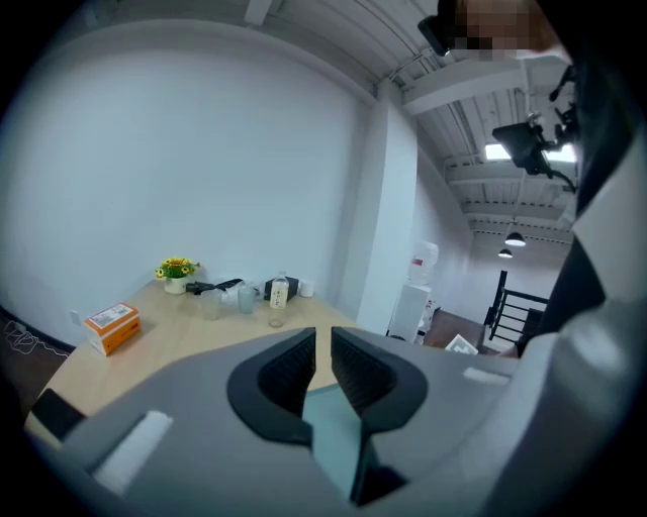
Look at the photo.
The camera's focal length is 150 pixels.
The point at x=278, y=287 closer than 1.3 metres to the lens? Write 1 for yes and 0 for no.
1
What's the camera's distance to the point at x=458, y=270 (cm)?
I'd say 354.5 centimetres.
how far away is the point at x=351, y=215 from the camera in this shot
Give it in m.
1.255 metres, roughly.
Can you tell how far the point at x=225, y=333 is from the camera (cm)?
That's 42.5 centimetres.
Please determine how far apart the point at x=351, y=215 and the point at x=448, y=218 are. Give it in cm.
Just about 276.4 centimetres.
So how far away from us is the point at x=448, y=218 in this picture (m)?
Depth: 2.617 metres.
